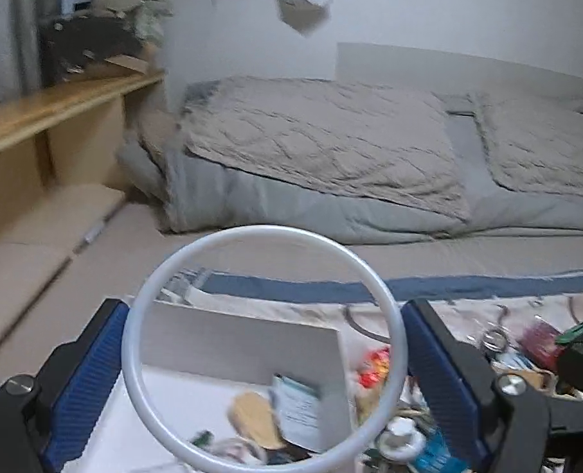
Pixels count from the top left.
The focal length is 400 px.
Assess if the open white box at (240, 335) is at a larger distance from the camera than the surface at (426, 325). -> Yes.
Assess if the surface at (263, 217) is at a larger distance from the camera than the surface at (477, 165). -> No.
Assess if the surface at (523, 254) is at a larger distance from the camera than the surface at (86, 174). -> No.
